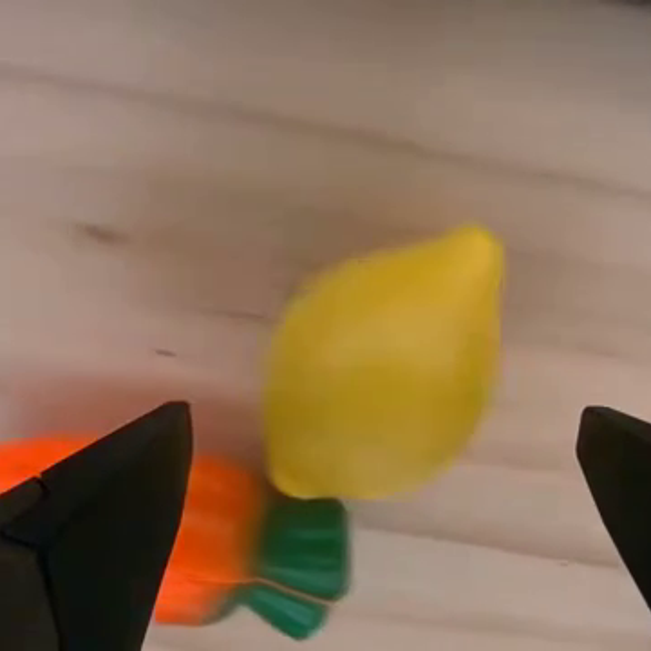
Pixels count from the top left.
(1) Suppose the yellow lemon seen at (382,362) leans over sideways onto the carrot seen at (221,534). Which side of the yellow lemon seen at (382,362) should be propped, left or right, camera's view?
Solution: Left.
(2) If the yellow lemon seen at (382,362) were shoved sideways into the carrot seen at (221,534), which side of the yellow lemon seen at (382,362) would take the hit, right or left, as the camera sees it?
Solution: Left.
